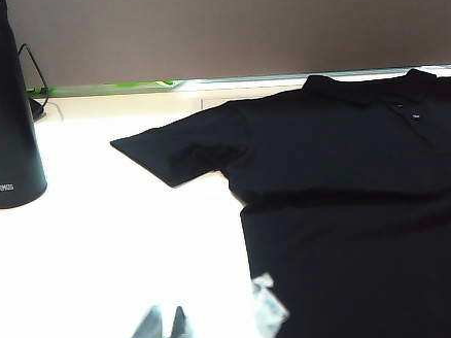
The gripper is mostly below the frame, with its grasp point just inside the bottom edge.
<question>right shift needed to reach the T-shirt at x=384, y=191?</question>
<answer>yes</answer>
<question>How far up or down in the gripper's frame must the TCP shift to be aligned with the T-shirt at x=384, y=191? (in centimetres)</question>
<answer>You'd move 17.6 centimetres down.</answer>
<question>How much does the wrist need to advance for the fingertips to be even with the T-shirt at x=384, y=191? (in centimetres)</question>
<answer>Still 29.1 centimetres.</answer>
